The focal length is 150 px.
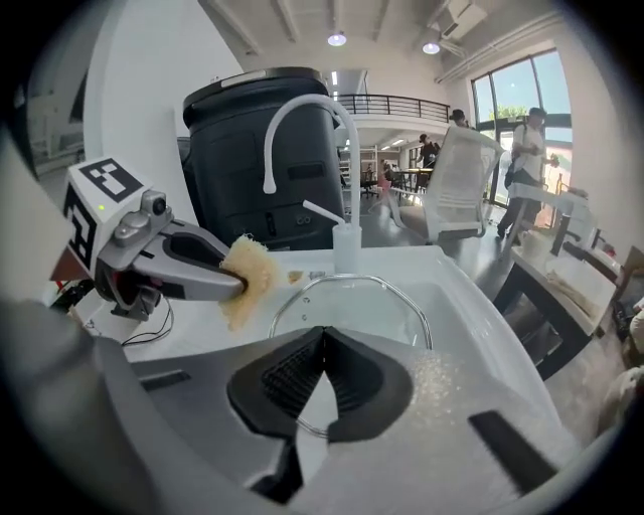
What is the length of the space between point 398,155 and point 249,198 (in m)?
6.062

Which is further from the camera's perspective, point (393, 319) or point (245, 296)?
point (393, 319)

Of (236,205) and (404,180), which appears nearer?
(236,205)

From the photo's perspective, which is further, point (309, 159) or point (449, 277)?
point (309, 159)

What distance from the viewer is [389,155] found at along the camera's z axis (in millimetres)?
4649

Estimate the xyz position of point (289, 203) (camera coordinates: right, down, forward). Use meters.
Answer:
(-0.127, -0.158, 0.486)

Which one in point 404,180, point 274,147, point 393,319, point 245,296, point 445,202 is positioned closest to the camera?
point 245,296

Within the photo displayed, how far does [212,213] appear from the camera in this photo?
0.444 metres

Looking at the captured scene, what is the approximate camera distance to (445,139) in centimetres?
43.5

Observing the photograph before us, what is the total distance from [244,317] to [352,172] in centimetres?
25.0

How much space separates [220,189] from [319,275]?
424 mm

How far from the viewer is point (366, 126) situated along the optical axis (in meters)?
4.231

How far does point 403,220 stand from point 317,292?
81.7 centimetres

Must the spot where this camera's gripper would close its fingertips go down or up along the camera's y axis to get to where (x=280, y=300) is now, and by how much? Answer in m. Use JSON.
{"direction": "down", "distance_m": 0.056}

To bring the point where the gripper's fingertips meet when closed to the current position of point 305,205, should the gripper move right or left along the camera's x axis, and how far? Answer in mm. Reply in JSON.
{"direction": "left", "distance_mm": 32}

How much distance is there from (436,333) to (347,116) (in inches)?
16.78

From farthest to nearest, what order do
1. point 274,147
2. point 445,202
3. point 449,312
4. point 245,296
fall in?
1. point 445,202
2. point 274,147
3. point 449,312
4. point 245,296

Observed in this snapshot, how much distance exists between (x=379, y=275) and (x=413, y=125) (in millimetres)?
6548

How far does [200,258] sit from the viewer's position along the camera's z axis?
14.3 centimetres

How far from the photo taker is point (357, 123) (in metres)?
4.206

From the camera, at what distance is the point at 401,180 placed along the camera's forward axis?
393.9 cm

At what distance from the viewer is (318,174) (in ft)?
1.543

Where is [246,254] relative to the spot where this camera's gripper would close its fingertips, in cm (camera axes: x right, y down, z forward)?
(-7.2, -4.9, 3.0)

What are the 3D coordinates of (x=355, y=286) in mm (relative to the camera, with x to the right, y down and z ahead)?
(61, 76, 315)

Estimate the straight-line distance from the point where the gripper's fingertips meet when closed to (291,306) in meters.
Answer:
0.224

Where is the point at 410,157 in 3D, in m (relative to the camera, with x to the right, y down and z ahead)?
(2.952, -3.325, 4.477)

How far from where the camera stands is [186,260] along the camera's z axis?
0.108 metres
